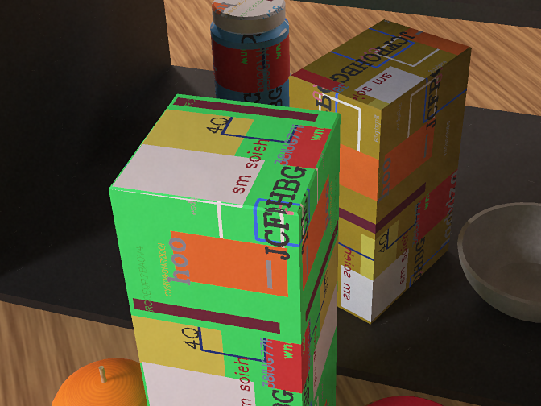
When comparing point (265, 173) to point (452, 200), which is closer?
point (265, 173)

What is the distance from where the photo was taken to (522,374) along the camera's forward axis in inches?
19.66

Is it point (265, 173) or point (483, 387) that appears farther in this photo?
point (483, 387)

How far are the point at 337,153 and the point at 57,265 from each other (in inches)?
11.90

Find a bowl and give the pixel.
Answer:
(538, 261)

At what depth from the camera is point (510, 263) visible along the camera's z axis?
0.571 meters

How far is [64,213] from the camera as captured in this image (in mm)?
638

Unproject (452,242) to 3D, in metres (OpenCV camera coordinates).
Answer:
(0.125, 0.028, 0.596)

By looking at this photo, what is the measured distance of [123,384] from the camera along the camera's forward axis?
0.439 m

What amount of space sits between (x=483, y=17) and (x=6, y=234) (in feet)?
1.237

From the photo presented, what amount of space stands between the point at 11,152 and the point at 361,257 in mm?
251

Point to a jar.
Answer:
[251,51]

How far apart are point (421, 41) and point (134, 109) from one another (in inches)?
12.74

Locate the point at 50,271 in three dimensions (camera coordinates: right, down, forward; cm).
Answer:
(-14.7, 4.6, 58.7)

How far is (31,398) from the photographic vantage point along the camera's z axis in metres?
0.509

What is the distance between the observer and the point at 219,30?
688mm

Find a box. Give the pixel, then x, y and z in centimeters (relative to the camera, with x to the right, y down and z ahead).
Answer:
(390, 155), at (6.5, -2.6, 47.0)

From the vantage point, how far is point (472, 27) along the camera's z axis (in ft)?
2.883

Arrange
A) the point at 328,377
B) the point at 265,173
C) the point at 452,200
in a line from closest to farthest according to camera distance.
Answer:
the point at 265,173 < the point at 328,377 < the point at 452,200

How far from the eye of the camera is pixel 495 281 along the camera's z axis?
1.828ft
